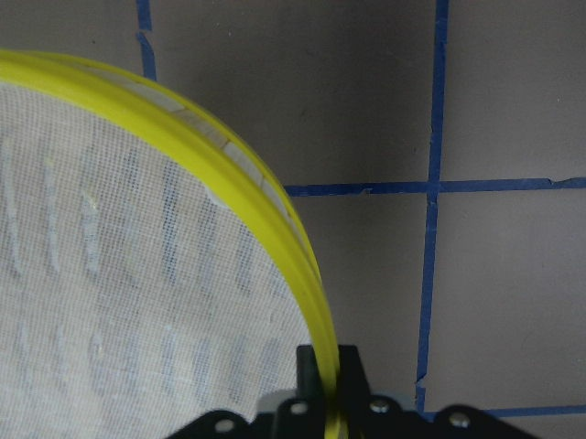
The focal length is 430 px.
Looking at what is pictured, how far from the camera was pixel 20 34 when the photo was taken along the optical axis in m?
0.338

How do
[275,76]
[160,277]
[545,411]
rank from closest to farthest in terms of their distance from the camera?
[160,277]
[275,76]
[545,411]

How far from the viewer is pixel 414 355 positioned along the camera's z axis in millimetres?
416

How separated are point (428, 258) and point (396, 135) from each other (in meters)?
0.117

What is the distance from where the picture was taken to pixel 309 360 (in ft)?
0.475

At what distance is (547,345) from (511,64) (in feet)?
0.883

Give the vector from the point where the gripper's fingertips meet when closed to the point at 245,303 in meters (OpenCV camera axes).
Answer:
(-0.033, -0.021, 0.024)

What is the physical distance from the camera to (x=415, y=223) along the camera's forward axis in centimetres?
38.2

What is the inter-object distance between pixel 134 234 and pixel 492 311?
34.3cm

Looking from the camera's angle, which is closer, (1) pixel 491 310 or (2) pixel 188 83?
(2) pixel 188 83

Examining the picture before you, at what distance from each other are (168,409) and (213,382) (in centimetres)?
2.9

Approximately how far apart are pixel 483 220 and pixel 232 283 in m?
0.281

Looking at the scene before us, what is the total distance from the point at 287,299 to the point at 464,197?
25.8 cm

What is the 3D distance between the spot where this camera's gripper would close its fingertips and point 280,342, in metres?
0.031

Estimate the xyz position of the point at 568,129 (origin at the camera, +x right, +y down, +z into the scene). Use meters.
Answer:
(0.234, -0.077, 0.363)

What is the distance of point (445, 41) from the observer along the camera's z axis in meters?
0.344

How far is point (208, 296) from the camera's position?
0.196 metres

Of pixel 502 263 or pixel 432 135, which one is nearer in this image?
pixel 432 135

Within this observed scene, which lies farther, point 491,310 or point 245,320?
point 491,310

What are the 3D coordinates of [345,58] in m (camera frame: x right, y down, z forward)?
(0.041, -0.131, 0.346)

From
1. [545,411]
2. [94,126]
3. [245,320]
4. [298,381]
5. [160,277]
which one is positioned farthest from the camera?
[545,411]

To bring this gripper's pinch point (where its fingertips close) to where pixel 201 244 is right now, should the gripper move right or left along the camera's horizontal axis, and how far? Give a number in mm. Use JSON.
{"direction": "left", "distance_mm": 52}

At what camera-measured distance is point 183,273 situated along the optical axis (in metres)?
0.202

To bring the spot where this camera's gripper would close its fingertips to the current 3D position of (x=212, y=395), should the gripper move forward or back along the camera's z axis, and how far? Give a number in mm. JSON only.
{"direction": "forward", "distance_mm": 55}

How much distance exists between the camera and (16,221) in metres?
0.203

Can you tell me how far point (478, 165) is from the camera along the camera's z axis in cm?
37.0

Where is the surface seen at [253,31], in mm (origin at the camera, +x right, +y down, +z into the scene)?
(-33, -150, 340)
